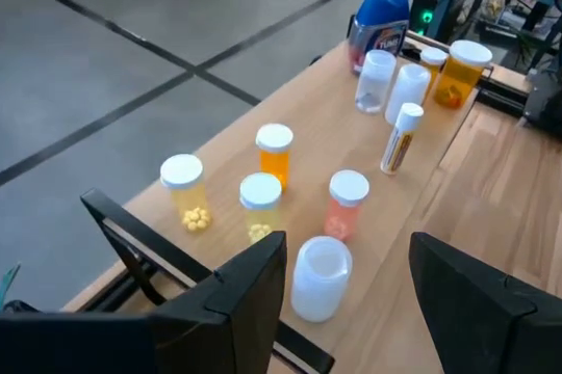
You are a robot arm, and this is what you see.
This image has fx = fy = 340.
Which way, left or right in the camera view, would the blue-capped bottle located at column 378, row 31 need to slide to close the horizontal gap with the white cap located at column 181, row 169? Left
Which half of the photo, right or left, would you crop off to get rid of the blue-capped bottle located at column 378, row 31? Right
